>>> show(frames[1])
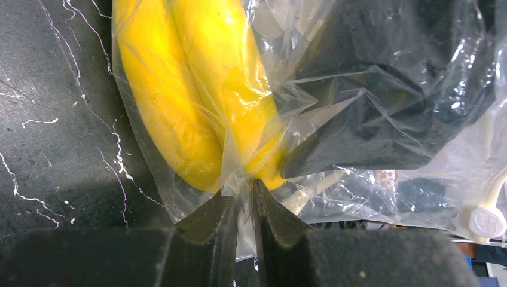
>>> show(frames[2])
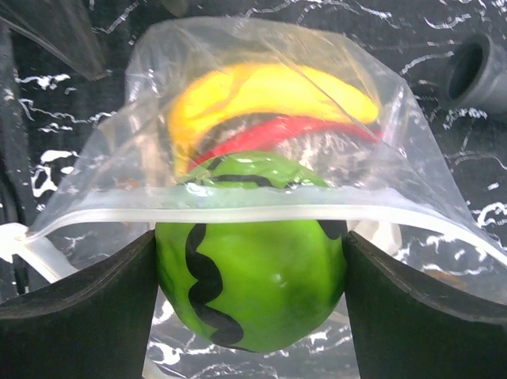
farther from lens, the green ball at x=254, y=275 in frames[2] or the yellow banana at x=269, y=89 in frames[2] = the yellow banana
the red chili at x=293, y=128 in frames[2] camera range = 27.8 centimeters
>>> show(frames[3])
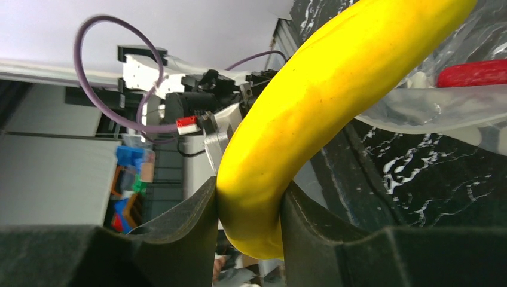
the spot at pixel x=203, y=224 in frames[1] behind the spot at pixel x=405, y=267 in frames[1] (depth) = 4.4 centimeters
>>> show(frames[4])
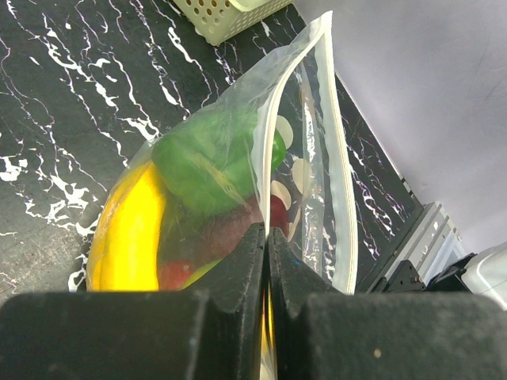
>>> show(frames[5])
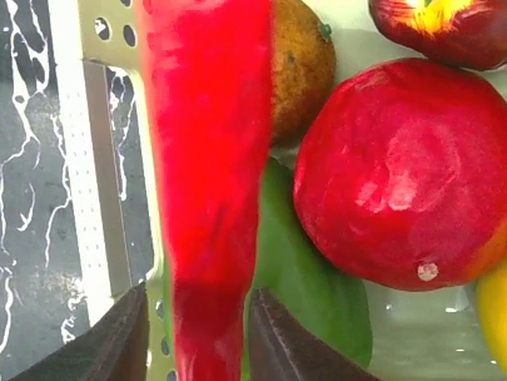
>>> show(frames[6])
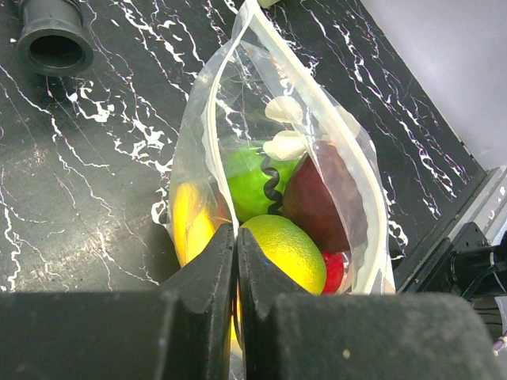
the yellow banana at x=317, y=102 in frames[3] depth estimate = 8.9 centimeters
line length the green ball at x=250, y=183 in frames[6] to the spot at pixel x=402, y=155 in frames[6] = 37.2 centimeters
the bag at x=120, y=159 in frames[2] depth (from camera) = 29.8 centimeters
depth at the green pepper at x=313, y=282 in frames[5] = 17.7 centimeters
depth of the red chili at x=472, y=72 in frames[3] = 26.0 centimeters
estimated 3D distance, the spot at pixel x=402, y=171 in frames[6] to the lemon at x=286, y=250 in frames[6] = 35.6 centimeters
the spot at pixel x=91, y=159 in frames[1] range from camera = 12.7 centimeters
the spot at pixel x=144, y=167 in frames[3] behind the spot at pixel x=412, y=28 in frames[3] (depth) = 246.8 centimeters
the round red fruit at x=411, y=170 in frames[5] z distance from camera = 15.2 centimeters
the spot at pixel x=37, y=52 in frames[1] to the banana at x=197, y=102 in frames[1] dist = 7.2 centimeters
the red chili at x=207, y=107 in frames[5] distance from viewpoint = 12.8 centimeters
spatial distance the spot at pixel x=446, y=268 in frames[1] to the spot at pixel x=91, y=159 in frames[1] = 14.0 centimeters
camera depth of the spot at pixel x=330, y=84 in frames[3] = 8.6 centimeters
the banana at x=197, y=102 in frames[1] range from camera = 12.9 centimeters
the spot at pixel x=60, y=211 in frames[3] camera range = 235.4 centimeters
